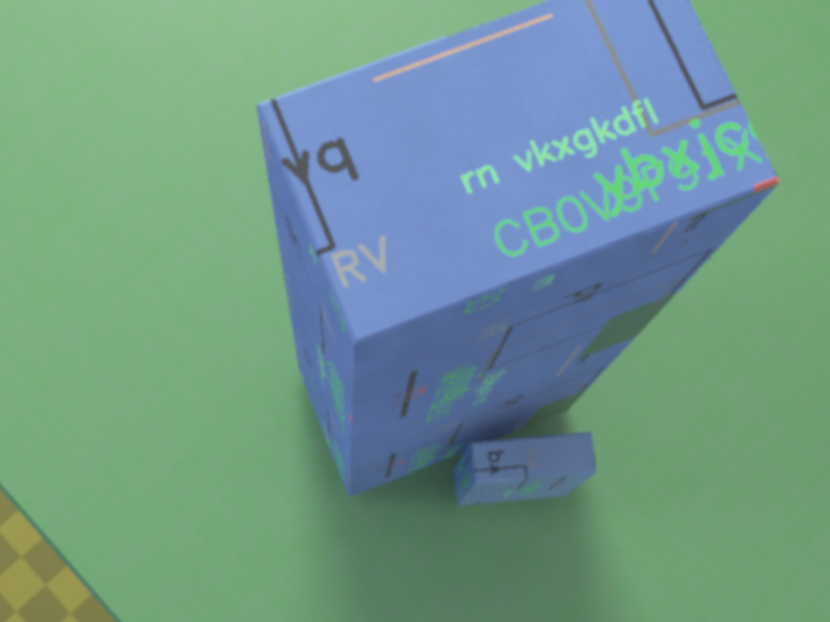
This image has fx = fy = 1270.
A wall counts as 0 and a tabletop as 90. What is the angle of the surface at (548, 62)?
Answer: 90°.
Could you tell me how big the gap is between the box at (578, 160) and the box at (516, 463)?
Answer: 0.5 cm.
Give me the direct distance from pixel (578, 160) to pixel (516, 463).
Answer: 19.3 cm.
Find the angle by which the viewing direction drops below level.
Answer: 75°.
